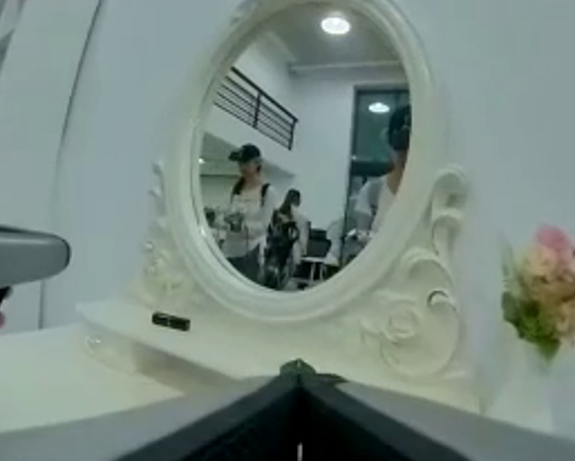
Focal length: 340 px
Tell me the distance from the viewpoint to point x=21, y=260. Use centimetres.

17.0 cm from the camera.

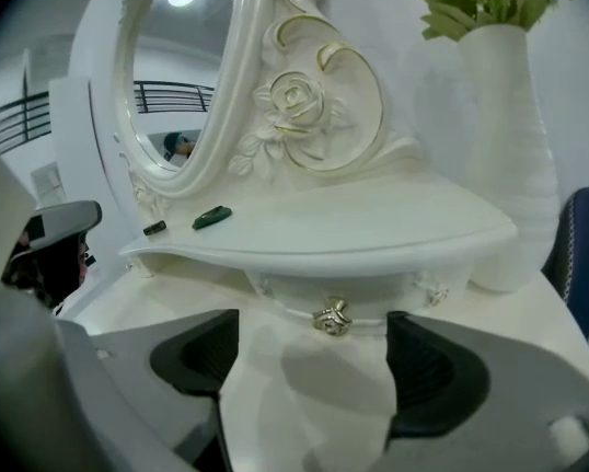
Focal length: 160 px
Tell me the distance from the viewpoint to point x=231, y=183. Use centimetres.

24.2 cm from the camera.

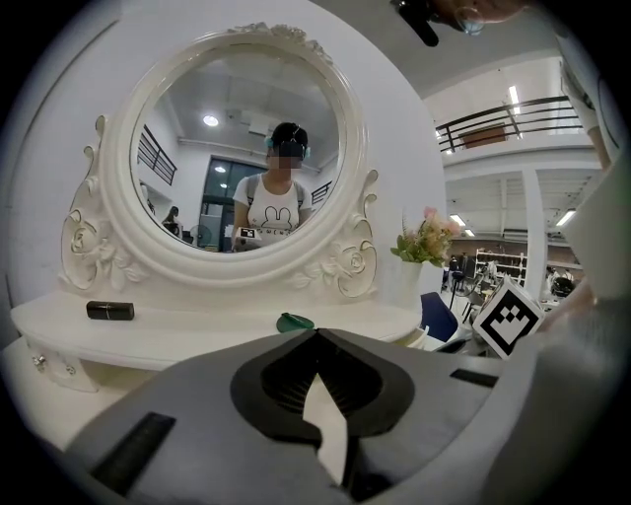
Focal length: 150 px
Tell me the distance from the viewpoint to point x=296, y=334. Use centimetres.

9.6 cm from the camera.

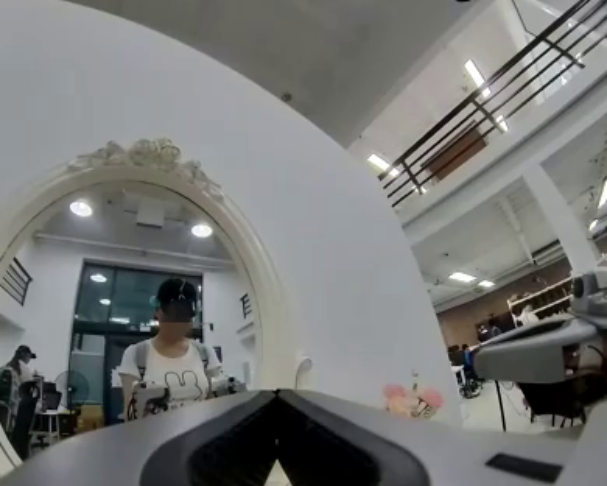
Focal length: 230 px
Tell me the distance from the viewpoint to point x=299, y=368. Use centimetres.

37.1 cm from the camera.

